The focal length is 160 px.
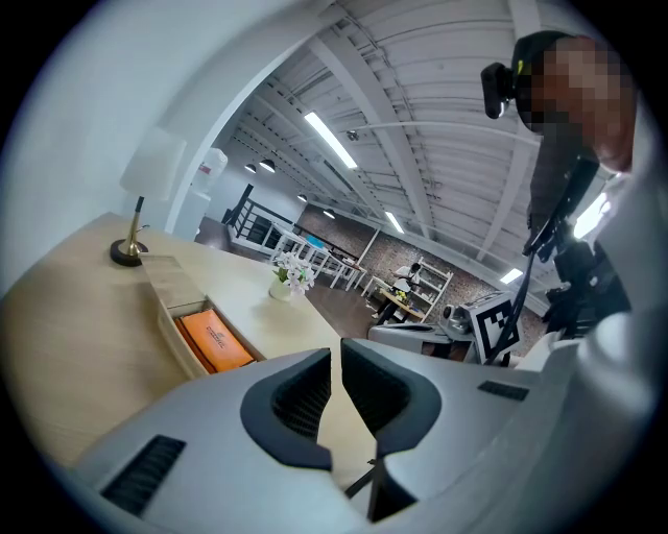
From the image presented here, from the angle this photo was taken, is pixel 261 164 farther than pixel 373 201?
No

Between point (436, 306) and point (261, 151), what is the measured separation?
6901 mm

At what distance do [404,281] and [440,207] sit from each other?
71.21 inches

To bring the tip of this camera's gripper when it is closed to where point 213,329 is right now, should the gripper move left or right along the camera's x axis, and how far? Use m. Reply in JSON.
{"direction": "left", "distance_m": 0.240}

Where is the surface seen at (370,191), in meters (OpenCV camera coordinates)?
(0.936, -2.004, 3.993)

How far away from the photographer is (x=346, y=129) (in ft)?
7.122

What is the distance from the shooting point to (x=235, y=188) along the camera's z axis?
4047 millimetres

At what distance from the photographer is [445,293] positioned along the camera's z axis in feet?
12.744

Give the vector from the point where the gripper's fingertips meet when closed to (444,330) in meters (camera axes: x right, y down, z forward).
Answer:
(0.130, 0.030, 0.059)

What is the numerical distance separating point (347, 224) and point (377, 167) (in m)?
2.170

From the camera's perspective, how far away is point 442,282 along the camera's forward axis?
3.970 m

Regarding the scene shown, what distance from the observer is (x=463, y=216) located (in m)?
2.672

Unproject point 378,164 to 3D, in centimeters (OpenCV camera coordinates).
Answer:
(84.2, -198.6, 273.2)

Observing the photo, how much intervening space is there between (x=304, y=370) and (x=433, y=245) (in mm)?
5080

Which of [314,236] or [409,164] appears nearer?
[409,164]

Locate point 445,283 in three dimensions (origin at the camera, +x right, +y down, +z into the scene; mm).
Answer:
(3116, 517, 3941)

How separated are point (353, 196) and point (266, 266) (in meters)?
4.208

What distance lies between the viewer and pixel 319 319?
0.690 meters

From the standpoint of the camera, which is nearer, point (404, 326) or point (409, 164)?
point (404, 326)

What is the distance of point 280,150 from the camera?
365.6 cm

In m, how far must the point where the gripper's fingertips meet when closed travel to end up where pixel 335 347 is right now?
0.520

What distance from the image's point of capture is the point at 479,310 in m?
0.132

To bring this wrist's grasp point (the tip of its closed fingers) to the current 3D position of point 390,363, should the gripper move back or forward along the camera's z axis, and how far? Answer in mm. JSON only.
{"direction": "back", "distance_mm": 39}

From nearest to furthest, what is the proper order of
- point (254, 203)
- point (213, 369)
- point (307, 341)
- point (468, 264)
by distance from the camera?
1. point (213, 369)
2. point (307, 341)
3. point (254, 203)
4. point (468, 264)

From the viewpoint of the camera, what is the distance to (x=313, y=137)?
8.171 feet

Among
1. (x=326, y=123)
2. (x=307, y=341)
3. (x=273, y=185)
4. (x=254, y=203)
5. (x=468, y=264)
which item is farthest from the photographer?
(x=273, y=185)

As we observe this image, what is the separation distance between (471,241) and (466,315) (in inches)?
178.83
